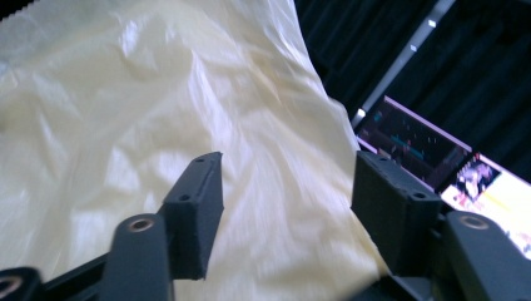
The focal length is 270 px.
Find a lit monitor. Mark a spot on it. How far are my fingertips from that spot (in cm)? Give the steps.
Where the fingertips would meet: pixel (286, 166), depth ≈ 11.2 cm
Lit monitor: pixel (438, 163), depth ≈ 171.0 cm
Forward = object depth - fingertip depth = 171.0 - 11.2 = 159.8 cm
Right of the fingertips ≈ 109.1 cm
Down from the fingertips ≈ 7.6 cm
Distance = sqrt(forward^2 + right^2 + down^2) = sqrt(159.8^2 + 109.1^2 + 7.6^2) = 193.6 cm
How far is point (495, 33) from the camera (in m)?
1.701
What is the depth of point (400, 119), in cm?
179.3
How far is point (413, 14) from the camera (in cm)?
190.9
